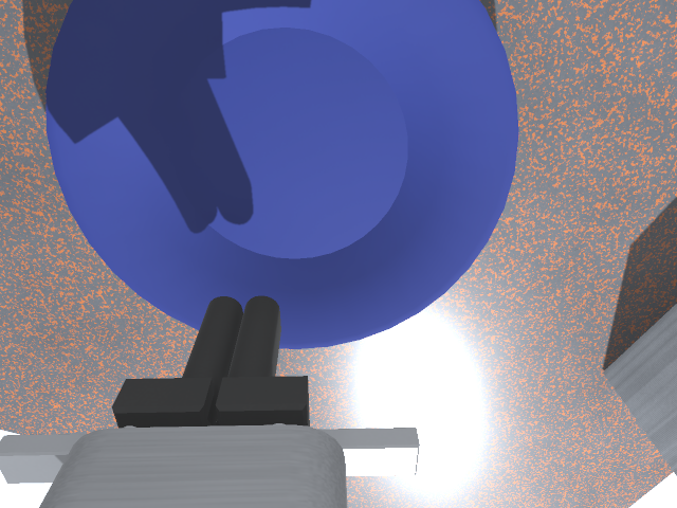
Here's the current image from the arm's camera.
(1) Which of these two is further from the camera: point (413, 366), point (647, 131)?
a. point (647, 131)
b. point (413, 366)
Solution: b.
(2) Please verify whether the lens is less than 3 in from the plate seen at (285, 152).
a. Yes
b. No
Solution: b.
(3) how far away is point (601, 132) from the camera in this shot
a. 6.6 in
b. 13.5 in
Solution: a.
(4) camera to point (535, 249) longer than camera to point (74, 133)?
a. No
b. Yes
Solution: b.
(5) How far away from the viewer does point (298, 223) sit?
a. 7.0 in
b. 17.4 in
c. 27.3 in
d. 11.0 in
Solution: a.
